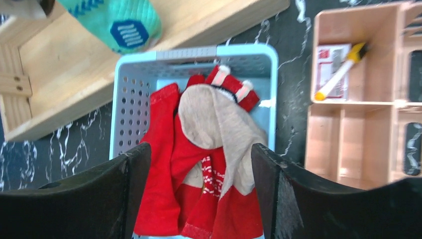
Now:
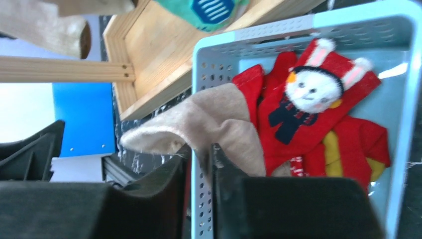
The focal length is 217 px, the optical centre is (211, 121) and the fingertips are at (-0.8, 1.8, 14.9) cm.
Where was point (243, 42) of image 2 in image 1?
[163, 62]
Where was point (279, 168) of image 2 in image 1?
[192, 169]
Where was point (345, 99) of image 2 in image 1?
[238, 109]
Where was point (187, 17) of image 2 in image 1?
[104, 38]
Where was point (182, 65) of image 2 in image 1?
[101, 80]
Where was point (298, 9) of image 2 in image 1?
[205, 43]
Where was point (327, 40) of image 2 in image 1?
[225, 66]
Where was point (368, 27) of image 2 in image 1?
[249, 60]
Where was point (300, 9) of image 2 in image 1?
[207, 43]
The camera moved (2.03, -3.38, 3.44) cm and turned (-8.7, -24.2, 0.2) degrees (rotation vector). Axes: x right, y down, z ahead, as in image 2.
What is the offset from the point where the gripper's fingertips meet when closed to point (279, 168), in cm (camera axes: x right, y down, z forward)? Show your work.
Match in image 1: (192, 169)
Lens distortion: small
Corrected for the turn = (192, 169) rotated by (8.7, 24.2, -0.2) degrees = (286, 136)
Disparity in y = 136 - 168 = -32 px
Pixels from centre = 136 - 121 = 15 px
Depth = (focal length * move down - pixels from centre * move ahead) / disparity = (217 * (-3.38) - 15 * 3.44) / (-32) = (-733.46 - 51.6) / (-32) = -785.06 / (-32) = 24.5 cm
Right of the camera = (x - centre x) * depth / focal length = (279 - 211) * 24.5 / 217 = 7.7 cm
Down from the camera = (y - centre y) * depth / focal length = (168 - 121) * 24.5 / 217 = 5.3 cm
From the fingertips = (right, down, depth) - fingertips = (7.7, 5.3, 24.5) - (-0.8, 1.8, 14.9) = (8.5, 3.5, 9.6) cm
Between the fingers? no
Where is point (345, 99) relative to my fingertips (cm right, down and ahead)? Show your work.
Match in image 1: (238, 109)
Lens distortion: small
Corrected for the turn = (238, 109) rotated by (8.7, 24.2, -0.2) degrees = (345, 70)
Disparity in y = 70 - 99 = -29 px
Pixels from centre = 70 - 121 = -51 px
Depth = (focal length * move down - pixels from centre * move ahead) / disparity = (217 * (-3.38) - (-51) * 3.44) / (-29) = (-733.46 - (-175.44)) / (-29) = -558.02 / (-29) = 19.2 cm
Right of the camera ~ 12.0 cm
Down from the camera ~ -2.0 cm
From the fingertips = (right, down, depth) - fingertips = (12.0, -2.0, 19.2) - (-0.8, 1.8, 14.9) = (12.8, -3.8, 4.3) cm
Between the fingers? no
